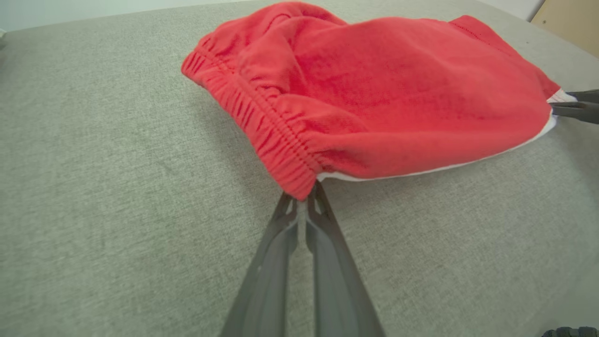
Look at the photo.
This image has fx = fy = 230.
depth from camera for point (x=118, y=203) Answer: Looks like 0.107 m.
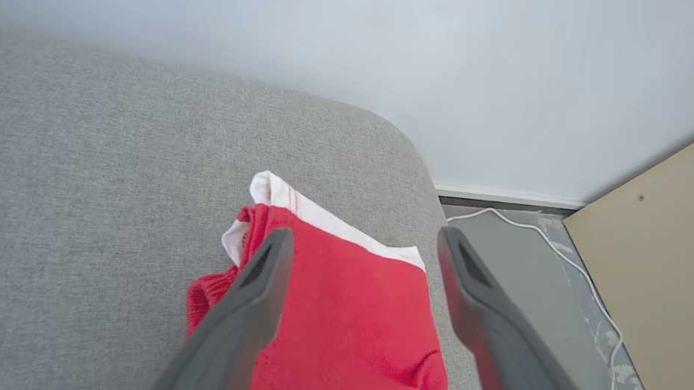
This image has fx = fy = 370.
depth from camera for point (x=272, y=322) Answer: Looks like 0.089 m.
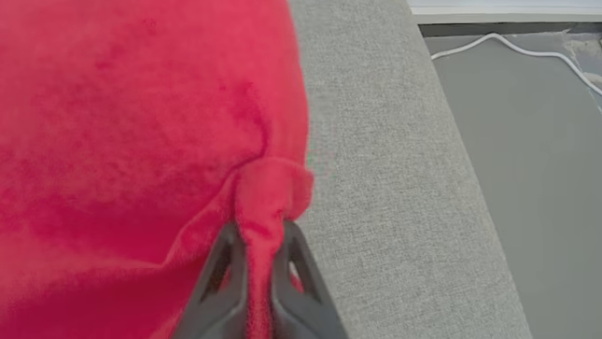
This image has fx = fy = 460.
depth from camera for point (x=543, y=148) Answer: Looks like 0.734 m.
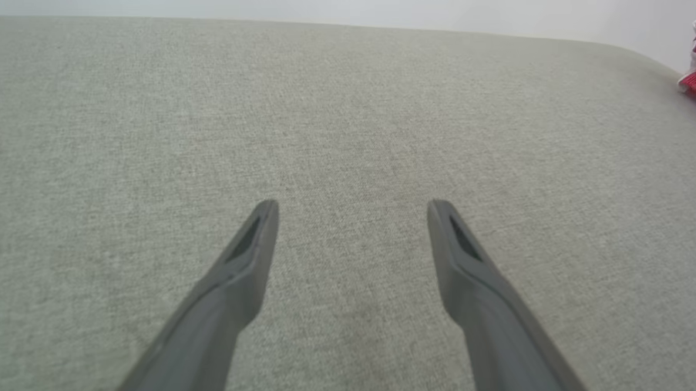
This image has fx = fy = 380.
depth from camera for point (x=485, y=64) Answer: Looks like 0.324 m.
